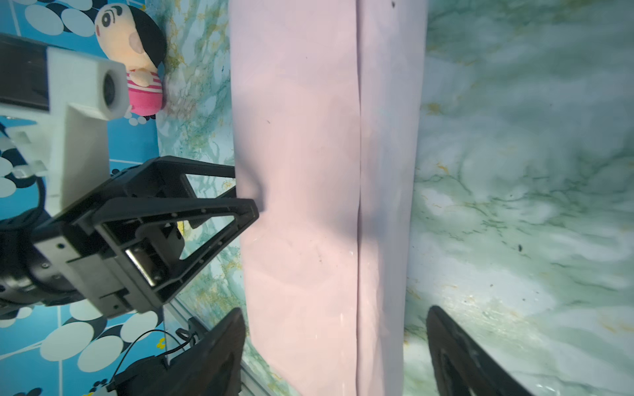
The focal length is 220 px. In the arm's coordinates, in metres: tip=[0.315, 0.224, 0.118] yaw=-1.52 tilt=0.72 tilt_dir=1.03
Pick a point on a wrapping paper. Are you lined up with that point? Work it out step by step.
Wrapping paper: pixel (327, 106)
Going straight down, the gripper lands at: (371, 283)
Error right in the picture ≈ -0.024 m
Error up in the picture ≈ 0.093 m
Picture right, in the arm's axes = (cos(yaw), sin(yaw)) = (cos(-1.52), sin(-1.52)) = (0.051, -0.999)
Picture up, in the arm's axes = (-sin(yaw), cos(yaw)) = (0.999, 0.051)
Move = error right · picture right + error up · picture up = -0.024 · (0.051, -0.999) + 0.093 · (0.999, 0.051) = (0.092, 0.029) m
Target = tip + move = (0.315, 0.224) + (0.092, 0.029) = (0.407, 0.253) m
Distance to move = √(0.092² + 0.029²) = 0.096 m
Lined up (within 0.02 m)? 0.096 ≥ 0.02, so no
